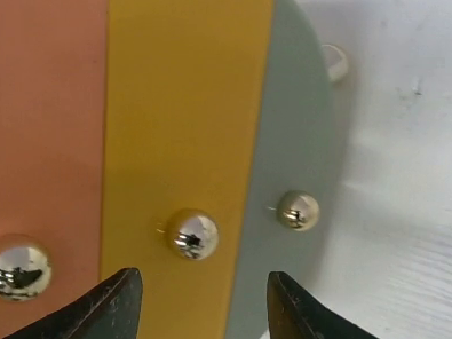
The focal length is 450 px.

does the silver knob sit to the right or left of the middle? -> Right
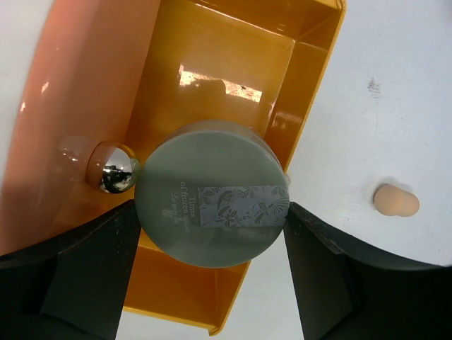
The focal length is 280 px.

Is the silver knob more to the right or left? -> Left
